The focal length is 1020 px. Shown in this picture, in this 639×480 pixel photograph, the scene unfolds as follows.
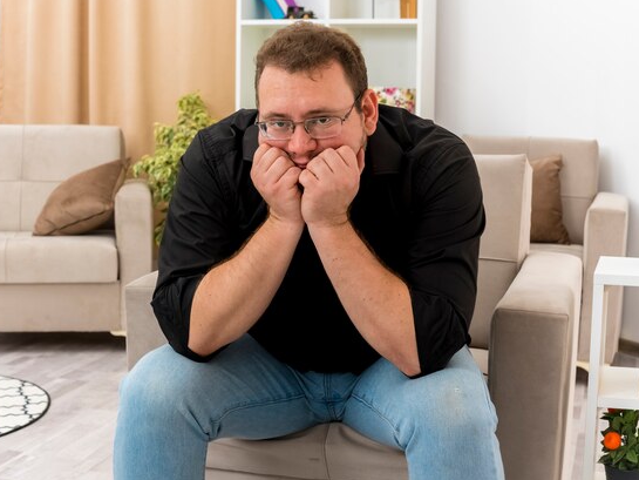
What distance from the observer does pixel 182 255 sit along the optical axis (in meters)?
1.83

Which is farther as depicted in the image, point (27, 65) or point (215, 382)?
point (27, 65)

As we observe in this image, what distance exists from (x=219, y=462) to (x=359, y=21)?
8.67 ft

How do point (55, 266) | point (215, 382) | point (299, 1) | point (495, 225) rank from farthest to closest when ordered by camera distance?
point (299, 1) > point (55, 266) > point (495, 225) > point (215, 382)

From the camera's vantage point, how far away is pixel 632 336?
3.96 metres

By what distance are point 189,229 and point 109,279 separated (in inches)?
78.7

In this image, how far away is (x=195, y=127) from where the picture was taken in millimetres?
4313

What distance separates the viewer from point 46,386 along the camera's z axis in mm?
3372

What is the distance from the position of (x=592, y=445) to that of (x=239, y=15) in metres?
2.60

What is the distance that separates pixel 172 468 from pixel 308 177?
1.69 feet

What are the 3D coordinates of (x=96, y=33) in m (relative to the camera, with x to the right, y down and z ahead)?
(-0.99, -0.92, 4.54)

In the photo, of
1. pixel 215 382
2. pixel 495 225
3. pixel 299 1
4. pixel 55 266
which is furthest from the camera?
pixel 299 1

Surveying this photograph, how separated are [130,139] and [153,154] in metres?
0.12

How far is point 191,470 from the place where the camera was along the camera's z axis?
5.41 ft

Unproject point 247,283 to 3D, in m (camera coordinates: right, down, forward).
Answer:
(-0.12, 0.07, 1.70)

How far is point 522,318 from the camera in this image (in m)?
1.86

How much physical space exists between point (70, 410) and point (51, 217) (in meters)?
0.99

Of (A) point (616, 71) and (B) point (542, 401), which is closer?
(B) point (542, 401)

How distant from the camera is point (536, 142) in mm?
3983

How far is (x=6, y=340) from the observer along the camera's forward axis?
405 cm

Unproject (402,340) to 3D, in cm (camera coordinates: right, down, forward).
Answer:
(14, 17, 167)

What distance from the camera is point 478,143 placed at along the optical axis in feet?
13.2

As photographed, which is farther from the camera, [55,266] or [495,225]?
[55,266]
